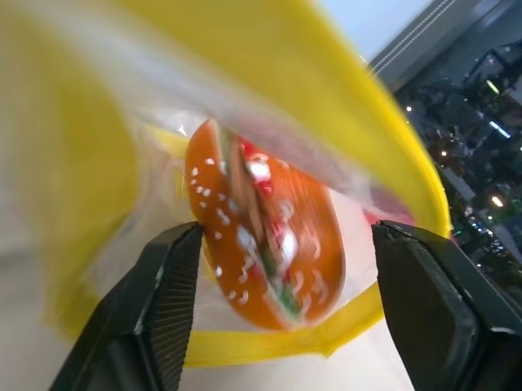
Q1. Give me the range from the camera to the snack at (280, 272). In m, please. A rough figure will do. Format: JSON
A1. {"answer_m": 0.09}

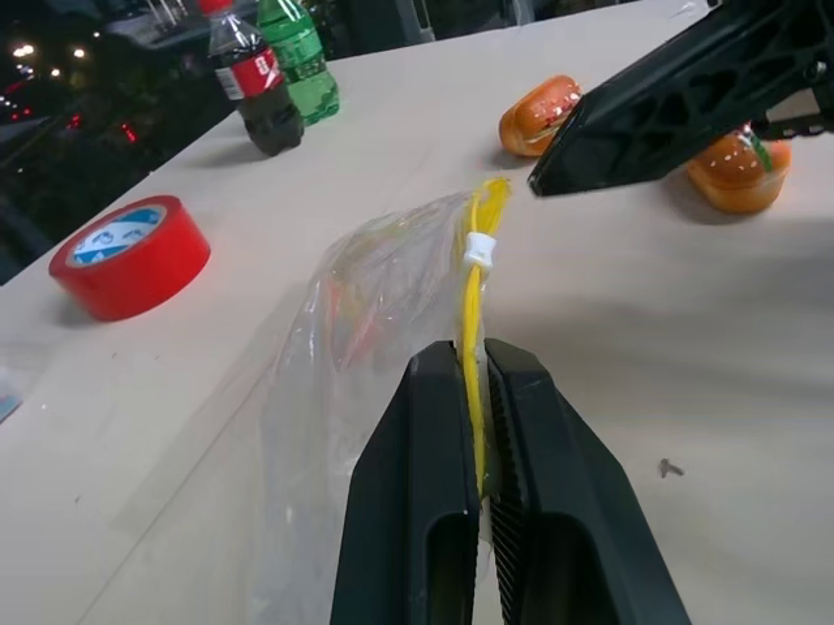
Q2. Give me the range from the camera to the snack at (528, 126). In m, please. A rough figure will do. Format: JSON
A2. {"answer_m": 0.36}

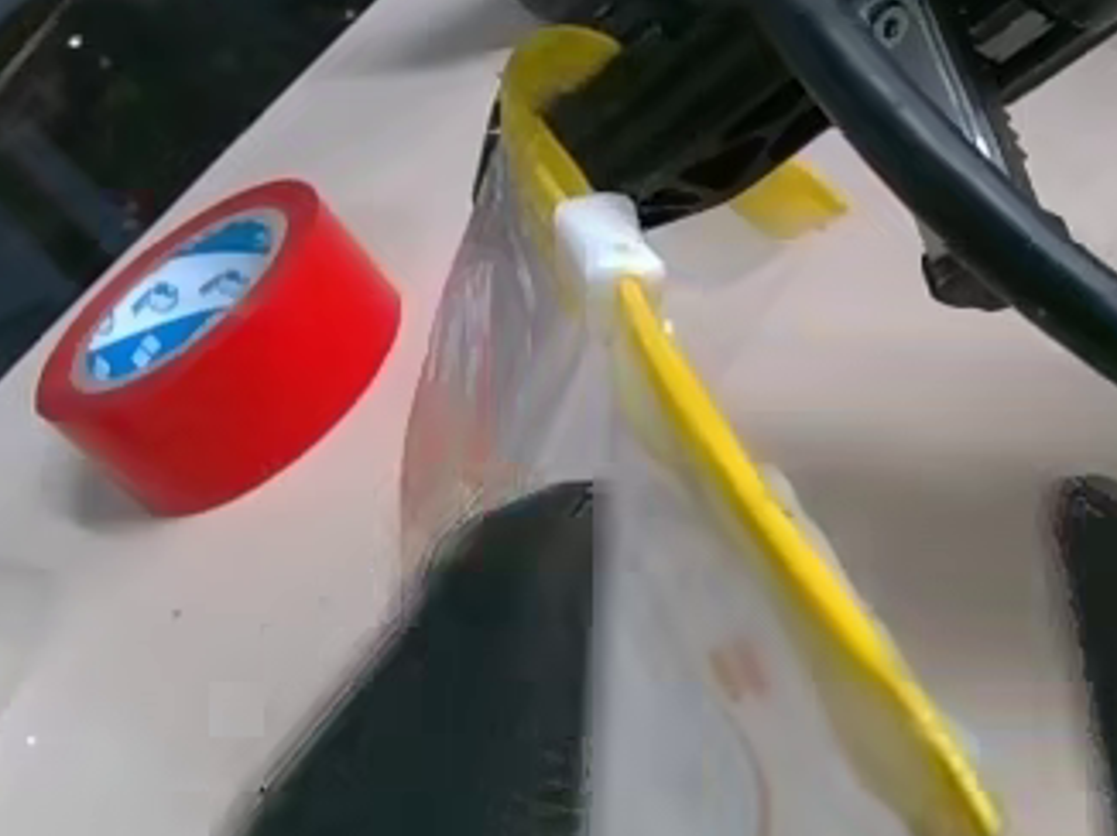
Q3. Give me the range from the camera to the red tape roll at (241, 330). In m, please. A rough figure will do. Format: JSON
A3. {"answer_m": 0.38}

